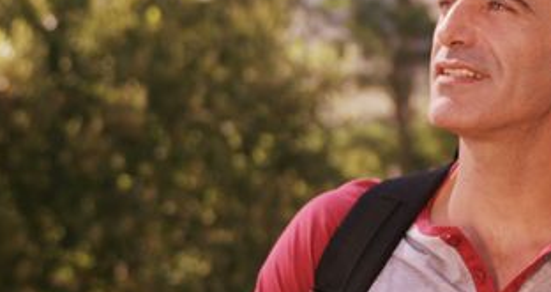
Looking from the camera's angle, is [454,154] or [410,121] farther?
[410,121]

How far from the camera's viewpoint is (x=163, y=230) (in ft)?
36.5

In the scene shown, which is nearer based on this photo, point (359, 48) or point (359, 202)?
point (359, 202)

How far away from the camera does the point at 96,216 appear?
34.6 feet

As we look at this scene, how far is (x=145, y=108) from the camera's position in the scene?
10.7 meters

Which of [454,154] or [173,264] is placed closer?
[454,154]

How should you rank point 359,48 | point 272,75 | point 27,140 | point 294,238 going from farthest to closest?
point 359,48, point 272,75, point 27,140, point 294,238

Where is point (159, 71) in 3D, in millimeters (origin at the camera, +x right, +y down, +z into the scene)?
(-737, -473, 11031)

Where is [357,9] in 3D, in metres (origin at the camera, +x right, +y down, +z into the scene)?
(1.26, -2.09, 26.40)

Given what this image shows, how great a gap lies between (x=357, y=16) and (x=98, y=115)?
1617cm

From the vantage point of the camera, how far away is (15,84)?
32.1ft

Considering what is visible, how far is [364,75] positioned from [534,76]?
22823 millimetres

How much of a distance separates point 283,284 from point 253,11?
8748 mm

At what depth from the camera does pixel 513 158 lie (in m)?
3.70

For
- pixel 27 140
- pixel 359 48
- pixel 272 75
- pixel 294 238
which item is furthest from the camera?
pixel 359 48

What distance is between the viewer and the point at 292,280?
357cm

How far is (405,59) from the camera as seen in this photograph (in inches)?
1039

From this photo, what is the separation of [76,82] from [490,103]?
6.92 meters

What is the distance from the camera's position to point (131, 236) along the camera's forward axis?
34.8 feet

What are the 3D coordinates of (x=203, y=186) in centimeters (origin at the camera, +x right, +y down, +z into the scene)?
(-47, 27, 1149)

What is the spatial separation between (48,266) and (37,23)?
4.81 ft

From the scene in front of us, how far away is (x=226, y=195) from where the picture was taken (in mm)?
11647

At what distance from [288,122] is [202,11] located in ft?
3.23
